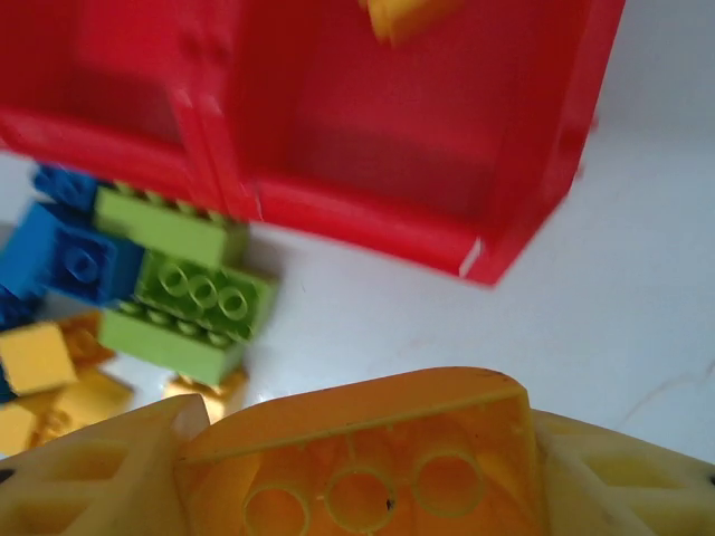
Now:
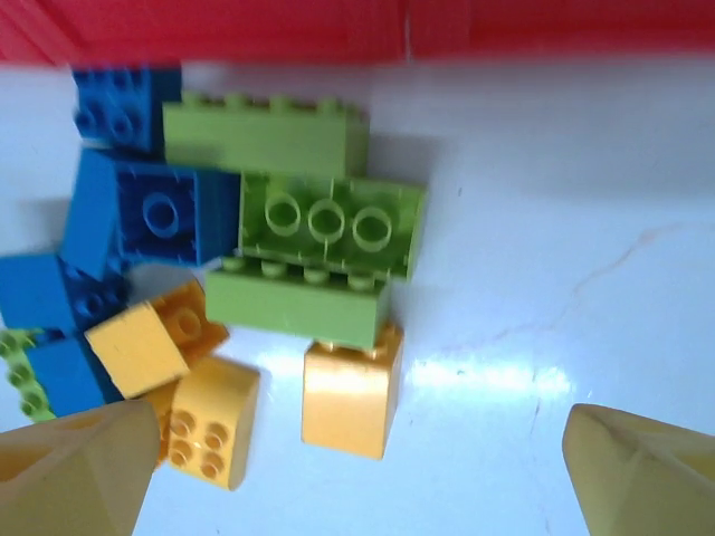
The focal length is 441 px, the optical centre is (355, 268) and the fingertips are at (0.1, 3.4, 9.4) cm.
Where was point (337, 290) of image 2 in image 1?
[199, 341]
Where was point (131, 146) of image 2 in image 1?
[73, 206]
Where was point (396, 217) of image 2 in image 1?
[255, 298]
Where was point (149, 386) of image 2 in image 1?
[37, 387]
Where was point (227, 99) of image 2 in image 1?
[151, 197]
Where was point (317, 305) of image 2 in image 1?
[183, 348]
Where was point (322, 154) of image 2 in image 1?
[204, 249]
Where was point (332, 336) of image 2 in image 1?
[190, 373]
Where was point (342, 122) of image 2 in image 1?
[222, 231]
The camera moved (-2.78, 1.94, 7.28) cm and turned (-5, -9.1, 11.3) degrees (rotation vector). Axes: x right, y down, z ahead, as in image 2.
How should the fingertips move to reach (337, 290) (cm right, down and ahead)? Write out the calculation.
Match in image 1: (199, 341)
Lens distortion: small
With the camera's turn undone = (199, 341) rotated by (5, 9.1, -11.3) degrees = (288, 321)
Shift in x = 288 - 337 = -49 px
Pixels from centre = 288 - 355 = -67 px
Depth = (focal length * move right - pixels from centre * move ahead) / shift = (441 * (-2.78) - (-67) * 7.28) / (-49) = (-1225.98 - (-487.76)) / (-49) = -738.22 / (-49) = 15.1 cm
Right of the camera = (x - centre x) * depth / focal length = (337 - 355) * 15.1 / 441 = -0.6 cm
Down from the camera = (y - centre y) * depth / focal length = (290 - 268) * 15.1 / 441 = 0.8 cm
Offset = (right, down, depth) - fingertips = (-0.6, 0.8, 15.1) - (0.1, 3.4, 9.4) = (-0.7, -2.6, 5.7) cm
Would closing now pinch that exact spot? no
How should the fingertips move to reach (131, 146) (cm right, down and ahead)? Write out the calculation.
Match in image 1: (73, 206)
Lens distortion: small
With the camera's turn undone = (73, 206) rotated by (5, 9.1, -11.3) degrees = (151, 219)
Shift in y = 219 - 146 = 73 px
Pixels from centre = 219 - 268 = -49 px
Depth = (focal length * move down - pixels from centre * move ahead) / shift = (441 * 1.94 - (-49) * 7.28) / 73 = (855.54 - (-356.72)) / 73 = 1212.26 / 73 = 16.6 cm
Right of the camera = (x - centre x) * depth / focal length = (131 - 355) * 16.6 / 441 = -8.4 cm
Down from the camera = (y - centre y) * depth / focal length = (146 - 268) * 16.6 / 441 = -4.6 cm
Offset = (right, down, depth) - fingertips = (-8.4, -4.6, 16.6) - (0.1, 3.4, 9.4) = (-8.5, -8.0, 7.2) cm
Would closing now pinch that exact spot? no
